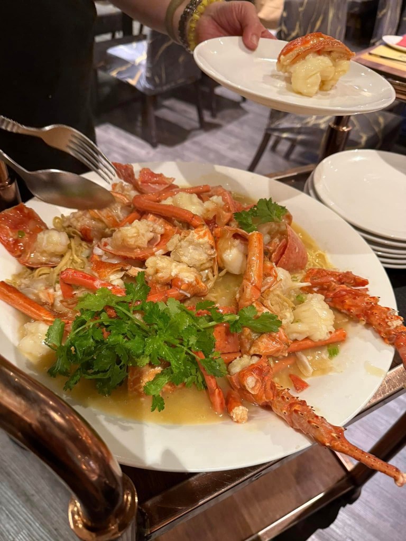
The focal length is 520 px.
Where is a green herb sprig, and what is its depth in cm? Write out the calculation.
Position in the image: (144, 340)
Edge pixels: (48, 345), (276, 330)
Size in the image = sqrt((276 - 48)^2 + (345 - 330)^2) = 228 px
Actual size ≈ 19.2 cm
Distance from the camera = focal length * actual size / size in the image = 520 * 19.2 / 228 = 43.8 cm
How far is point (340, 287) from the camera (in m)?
0.521
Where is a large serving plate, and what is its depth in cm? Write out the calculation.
Position in the image: (275, 85)
Edge pixels: (194, 54), (390, 103)
Size in the image = sqrt((390 - 194)^2 + (103 - 54)^2) = 202 px
Actual size ≈ 20.5 cm
Distance from the camera = focal length * actual size / size in the image = 520 * 20.5 / 202 = 52.8 cm
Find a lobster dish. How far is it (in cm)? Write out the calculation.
Position in the image: (314, 63)
Edge pixels: (277, 69), (353, 55)
Size in the image = sqrt((353 - 277)^2 + (69 - 55)^2) = 77 px
Actual size ≈ 7.8 cm
Distance from the camera = focal length * actual size / size in the image = 520 * 7.8 / 77 = 52.7 cm
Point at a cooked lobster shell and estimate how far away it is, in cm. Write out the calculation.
Position in the image: (310, 47)
Edge pixels: (279, 53), (343, 44)
Size in the image = sqrt((343 - 279)^2 + (53 - 44)^2) = 65 px
Actual size ≈ 6.5 cm
Distance from the camera = focal length * actual size / size in the image = 520 * 6.5 / 65 = 52.0 cm
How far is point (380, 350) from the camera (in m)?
0.473
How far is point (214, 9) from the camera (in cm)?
65.2
